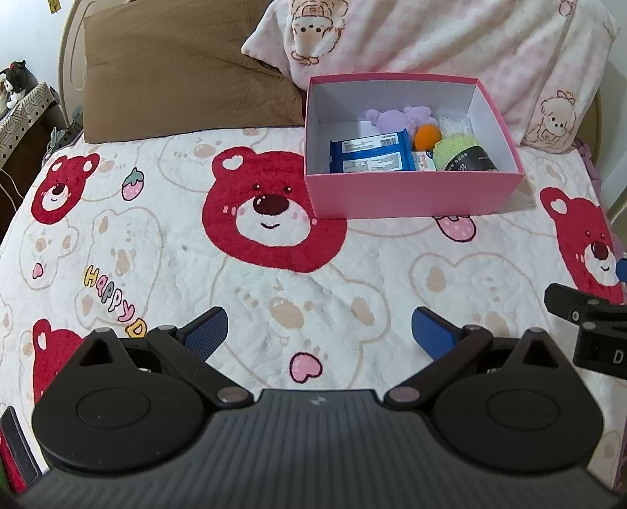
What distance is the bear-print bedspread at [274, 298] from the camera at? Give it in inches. approx. 14.2in
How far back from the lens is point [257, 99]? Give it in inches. approx. 18.2in
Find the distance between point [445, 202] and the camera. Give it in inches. approx. 14.2in
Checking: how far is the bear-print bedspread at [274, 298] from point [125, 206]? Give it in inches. approx. 13.6in
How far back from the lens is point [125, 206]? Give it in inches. approx. 18.1in
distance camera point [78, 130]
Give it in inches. approx. 24.1in
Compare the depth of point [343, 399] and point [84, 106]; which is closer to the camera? point [343, 399]
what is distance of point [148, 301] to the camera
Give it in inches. approx. 14.3in
